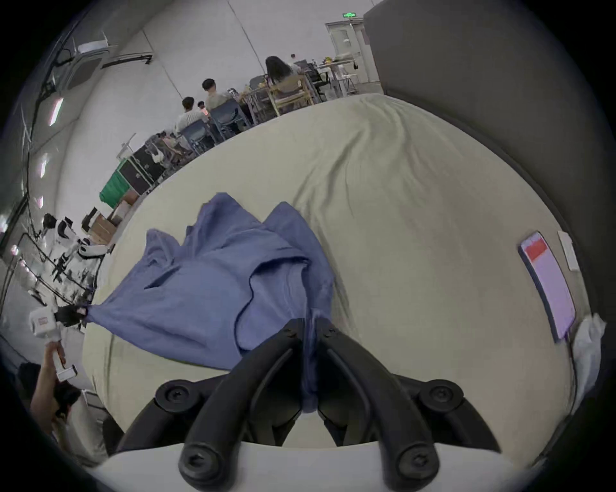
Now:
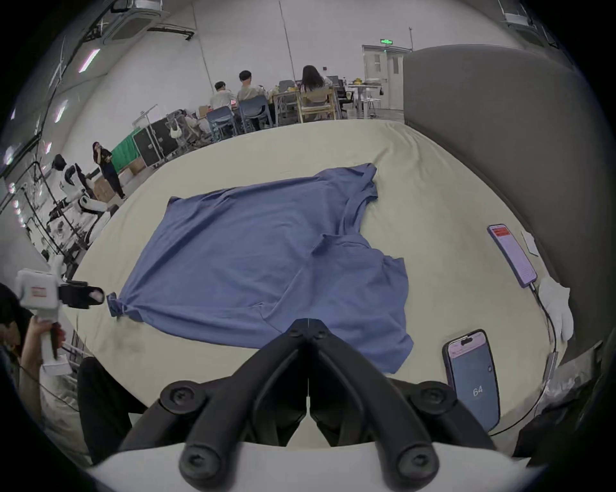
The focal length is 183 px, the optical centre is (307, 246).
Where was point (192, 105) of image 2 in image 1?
[170, 124]
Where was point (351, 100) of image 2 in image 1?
[327, 81]
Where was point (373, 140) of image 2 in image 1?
[344, 124]
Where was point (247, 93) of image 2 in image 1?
[215, 100]
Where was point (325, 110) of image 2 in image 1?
[301, 97]
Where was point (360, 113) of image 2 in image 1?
[338, 92]
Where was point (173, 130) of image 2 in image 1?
[155, 155]
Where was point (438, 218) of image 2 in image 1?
[442, 250]
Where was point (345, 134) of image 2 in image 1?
[311, 124]
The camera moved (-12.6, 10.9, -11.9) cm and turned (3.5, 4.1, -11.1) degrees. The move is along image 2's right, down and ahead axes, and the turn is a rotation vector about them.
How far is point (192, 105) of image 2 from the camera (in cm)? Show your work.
In image 1: (170, 124)
Lens distortion: too large to triangulate
Depth ≈ 412.5 cm
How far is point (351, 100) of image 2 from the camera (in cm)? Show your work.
In image 1: (327, 81)
Lens distortion: too large to triangulate
Depth ≈ 322.1 cm
